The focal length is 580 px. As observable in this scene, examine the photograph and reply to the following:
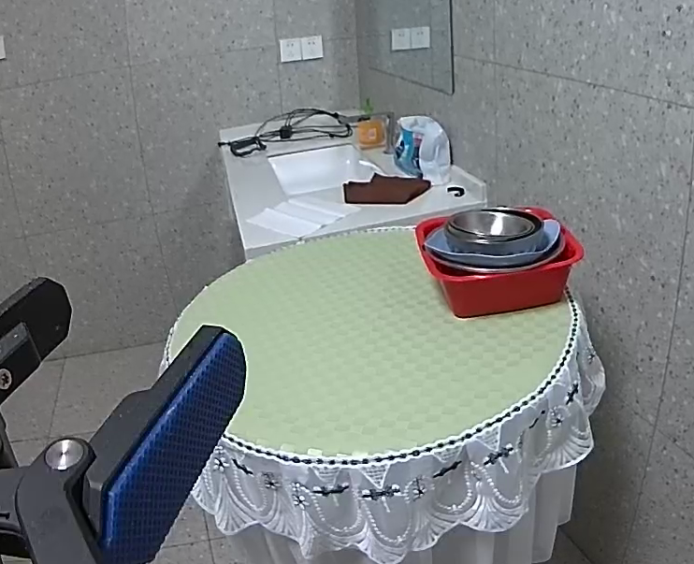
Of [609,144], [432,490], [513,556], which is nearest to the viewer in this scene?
[432,490]

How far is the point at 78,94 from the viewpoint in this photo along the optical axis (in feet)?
6.62

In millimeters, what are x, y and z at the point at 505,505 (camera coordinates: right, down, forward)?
(170, 269, 625)

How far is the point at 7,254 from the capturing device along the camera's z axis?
2212 millimetres

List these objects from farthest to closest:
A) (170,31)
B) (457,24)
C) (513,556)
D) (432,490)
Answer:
(170,31) → (457,24) → (513,556) → (432,490)

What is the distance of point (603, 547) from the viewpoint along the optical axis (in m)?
1.26

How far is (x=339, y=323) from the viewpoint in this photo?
0.84 meters

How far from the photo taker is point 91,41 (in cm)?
194.3

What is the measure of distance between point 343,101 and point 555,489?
1.88 metres

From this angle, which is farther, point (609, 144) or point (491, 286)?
point (609, 144)

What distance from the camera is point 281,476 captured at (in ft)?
2.06

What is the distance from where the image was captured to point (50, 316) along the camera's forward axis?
0.15m

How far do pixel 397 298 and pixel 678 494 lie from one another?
670mm

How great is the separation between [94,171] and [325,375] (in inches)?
72.10

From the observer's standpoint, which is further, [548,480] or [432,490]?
[548,480]

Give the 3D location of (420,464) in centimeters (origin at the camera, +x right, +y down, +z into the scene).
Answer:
(7.1, 19.9, 60.0)

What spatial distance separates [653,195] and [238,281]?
2.321ft

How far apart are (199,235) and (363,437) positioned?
191.6 cm

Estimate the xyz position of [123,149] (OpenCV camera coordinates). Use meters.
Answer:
(-0.919, -0.484, 2.161)

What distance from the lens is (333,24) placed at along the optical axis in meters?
2.15

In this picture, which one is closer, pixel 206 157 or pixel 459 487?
pixel 459 487

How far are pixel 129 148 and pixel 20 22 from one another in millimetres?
695

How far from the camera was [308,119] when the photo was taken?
7.389 feet
